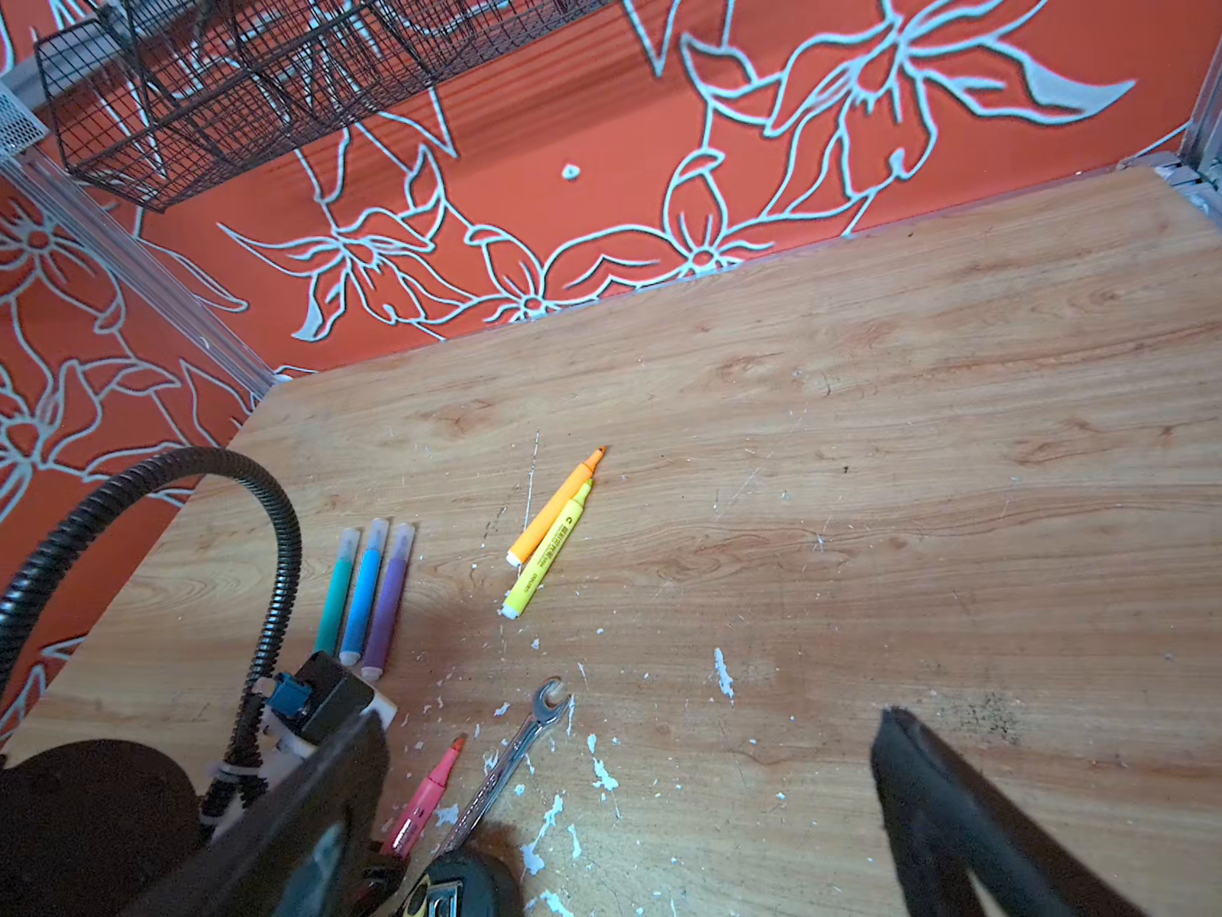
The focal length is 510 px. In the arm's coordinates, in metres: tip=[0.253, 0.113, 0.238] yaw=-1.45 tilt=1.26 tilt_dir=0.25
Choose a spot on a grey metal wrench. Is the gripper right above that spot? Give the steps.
Grey metal wrench: pixel (548, 711)
Going straight down, the gripper lands at: (800, 880)
Gap right in the image ≈ -0.140 m
Gap up in the image ≈ 0.088 m
Image right, in the arm's axes = (cos(yaw), sin(yaw)) = (cos(-1.45), sin(-1.45)) = (0.121, -0.993)
Image up, in the arm's axes = (-sin(yaw), cos(yaw)) = (0.993, 0.121)
Move = gap right × image right + gap up × image up = -0.140 × (0.121, -0.993) + 0.088 × (0.993, 0.121) = (0.070, 0.150) m
New position = tip + move = (0.253, 0.113) + (0.070, 0.150) = (0.323, 0.263) m
Length of the move = √(0.070² + 0.150²) = 0.166 m
Lined up (within 0.02 m)? 0.166 ≥ 0.02, so no
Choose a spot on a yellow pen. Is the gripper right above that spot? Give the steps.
Yellow pen: pixel (533, 575)
Going straight down, the gripper lands at: (800, 880)
Gap right in the image ≈ -0.158 m
Gap up in the image ≈ 0.180 m
Image right, in the arm's axes = (cos(yaw), sin(yaw)) = (cos(-1.45), sin(-1.45)) = (0.121, -0.993)
Image up, in the arm's axes = (-sin(yaw), cos(yaw)) = (0.993, 0.121)
Move = gap right × image right + gap up × image up = -0.158 × (0.121, -0.993) + 0.180 × (0.993, 0.121) = (0.160, 0.179) m
New position = tip + move = (0.253, 0.113) + (0.160, 0.179) = (0.413, 0.292) m
Length of the move = √(0.160² + 0.179²) = 0.240 m
Lined up (within 0.02 m)? 0.240 ≥ 0.02, so no
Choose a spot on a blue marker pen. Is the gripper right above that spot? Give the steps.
Blue marker pen: pixel (360, 609)
Going straight down, the gripper lands at: (800, 880)
Gap right in the image ≈ -0.326 m
Gap up in the image ≈ 0.185 m
Image right, in the arm's axes = (cos(yaw), sin(yaw)) = (cos(-1.45), sin(-1.45)) = (0.121, -0.993)
Image up, in the arm's axes = (-sin(yaw), cos(yaw)) = (0.993, 0.121)
Move = gap right × image right + gap up × image up = -0.326 × (0.121, -0.993) + 0.185 × (0.993, 0.121) = (0.144, 0.346) m
New position = tip + move = (0.253, 0.113) + (0.144, 0.346) = (0.397, 0.459) m
Length of the move = √(0.144² + 0.346²) = 0.375 m
Lined up (within 0.02 m)? 0.375 ≥ 0.02, so no
